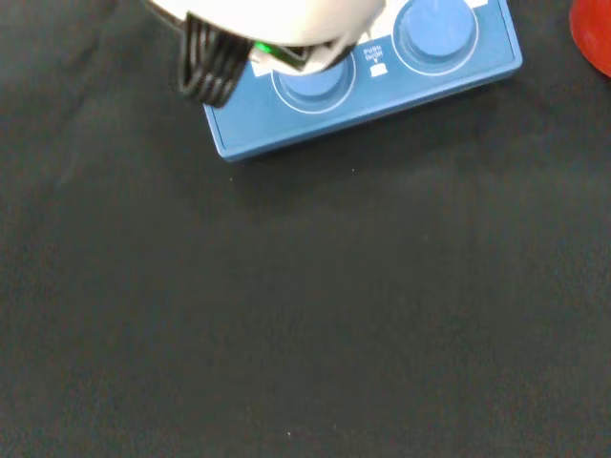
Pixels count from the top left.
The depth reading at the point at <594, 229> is 11.4 inches.
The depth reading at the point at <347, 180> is 12.5 inches.
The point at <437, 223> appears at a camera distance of 11.9 inches.
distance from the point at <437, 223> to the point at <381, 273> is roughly 1.5 inches
